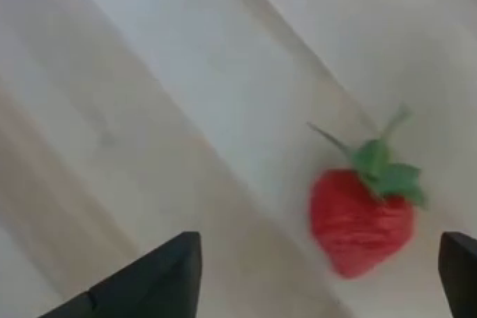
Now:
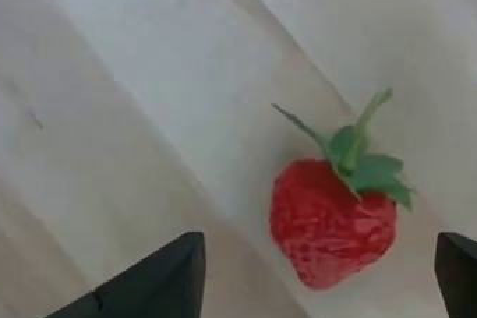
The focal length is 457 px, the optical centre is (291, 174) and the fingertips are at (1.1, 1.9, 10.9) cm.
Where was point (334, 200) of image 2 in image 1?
[362, 202]
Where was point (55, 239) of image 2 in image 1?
[128, 237]
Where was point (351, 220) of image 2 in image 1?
[376, 218]
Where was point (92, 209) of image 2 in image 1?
[158, 212]
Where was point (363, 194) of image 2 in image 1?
[386, 197]
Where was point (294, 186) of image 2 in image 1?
[328, 190]
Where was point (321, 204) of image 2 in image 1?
[351, 205]
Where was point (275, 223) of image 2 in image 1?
[312, 222]
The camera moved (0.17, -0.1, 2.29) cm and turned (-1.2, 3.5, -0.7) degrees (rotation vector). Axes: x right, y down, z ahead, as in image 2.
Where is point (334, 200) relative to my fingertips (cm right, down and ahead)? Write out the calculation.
In image 1: (362, 202)
Lens distortion: small
Without the rotation = (362, 202) rotated by (1.2, -3.5, 0.7) degrees = (333, 193)
Parallax in y = 193 - 200 = -7 px, too small to triangulate
Estimated depth ~ 10.5 cm
Right of the camera = (x - centre x) * depth / focal length = (334 - 291) * 10.5 / 457 = 1.0 cm
Down from the camera = (y - centre y) * depth / focal length = (200 - 174) * 10.5 / 457 = 0.6 cm
Offset = (right, down, depth) - fingertips = (1.0, 0.6, 10.5) - (1.1, 1.9, 10.9) = (-0.1, -1.3, -0.4) cm
Between the fingers? maybe
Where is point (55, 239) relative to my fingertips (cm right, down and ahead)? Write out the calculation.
In image 1: (128, 237)
Lens distortion: small
Without the rotation = (128, 237) rotated by (1.2, -3.5, 0.7) degrees = (96, 226)
Parallax in x = 96 - 55 = 41 px
Pixels from centre = 96 - 291 = -195 px
Depth = (focal length * move right - pixels from centre * move ahead) / parallax = (457 * 0.17 - (-195) * 2.29) / 41 = (77.69 - (-446.55)) / 41 = 524.24 / 41 = 12.8 cm
Right of the camera = (x - centre x) * depth / focal length = (55 - 291) * 12.8 / 457 = -6.6 cm
Down from the camera = (y - centre y) * depth / focal length = (239 - 174) * 12.8 / 457 = 1.8 cm
Offset = (right, down, depth) - fingertips = (-6.6, 1.8, 12.8) - (1.1, 1.9, 10.9) = (-7.7, -0.1, 1.9) cm
Between the fingers? no
